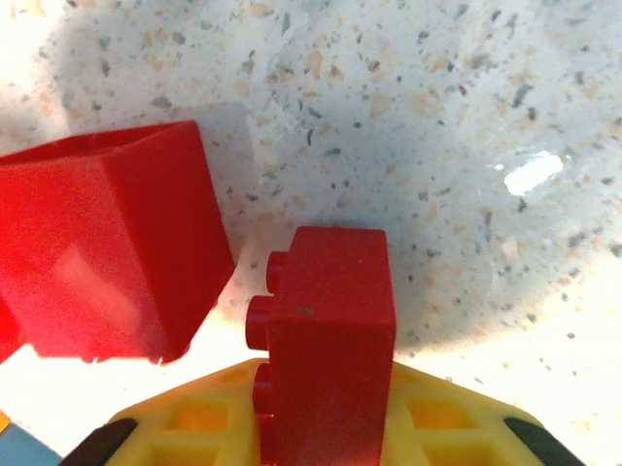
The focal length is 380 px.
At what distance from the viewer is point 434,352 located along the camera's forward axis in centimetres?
9.9

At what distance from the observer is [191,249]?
0.076m

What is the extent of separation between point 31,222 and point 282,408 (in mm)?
52

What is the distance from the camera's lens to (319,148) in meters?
0.080

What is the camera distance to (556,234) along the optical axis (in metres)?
0.080

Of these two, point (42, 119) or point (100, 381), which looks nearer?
point (42, 119)

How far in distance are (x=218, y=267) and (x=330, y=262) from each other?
29 mm

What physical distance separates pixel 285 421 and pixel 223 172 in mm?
53

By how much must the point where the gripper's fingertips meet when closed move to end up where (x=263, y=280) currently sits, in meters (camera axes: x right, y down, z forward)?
(-0.014, -0.024, 0.004)

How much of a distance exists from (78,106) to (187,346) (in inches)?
2.30

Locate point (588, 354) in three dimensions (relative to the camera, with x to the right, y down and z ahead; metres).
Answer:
(0.068, 0.029, 0.093)

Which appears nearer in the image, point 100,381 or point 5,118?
point 5,118

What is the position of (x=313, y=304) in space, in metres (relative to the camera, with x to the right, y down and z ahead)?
(0.000, 0.011, 0.061)

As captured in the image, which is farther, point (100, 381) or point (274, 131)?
point (100, 381)

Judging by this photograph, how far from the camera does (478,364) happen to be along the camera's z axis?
9.9 centimetres

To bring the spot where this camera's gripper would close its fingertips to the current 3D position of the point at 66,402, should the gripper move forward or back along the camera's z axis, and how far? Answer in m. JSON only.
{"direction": "forward", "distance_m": 0.040}

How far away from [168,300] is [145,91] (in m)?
0.045

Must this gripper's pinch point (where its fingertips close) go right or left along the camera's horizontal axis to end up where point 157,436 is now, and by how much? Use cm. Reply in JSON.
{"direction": "left", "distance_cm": 2.5}

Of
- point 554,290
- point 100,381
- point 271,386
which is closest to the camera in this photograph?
point 271,386

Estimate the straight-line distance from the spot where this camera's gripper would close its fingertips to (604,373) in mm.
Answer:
72

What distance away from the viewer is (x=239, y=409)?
6.7cm

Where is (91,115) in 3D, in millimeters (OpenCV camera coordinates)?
(-49, -27, 84)

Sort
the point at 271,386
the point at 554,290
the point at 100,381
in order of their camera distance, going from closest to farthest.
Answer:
1. the point at 271,386
2. the point at 554,290
3. the point at 100,381

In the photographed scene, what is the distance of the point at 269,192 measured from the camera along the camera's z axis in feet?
0.282

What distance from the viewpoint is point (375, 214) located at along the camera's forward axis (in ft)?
0.278

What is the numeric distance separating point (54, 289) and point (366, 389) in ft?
0.187

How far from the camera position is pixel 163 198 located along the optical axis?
0.223ft
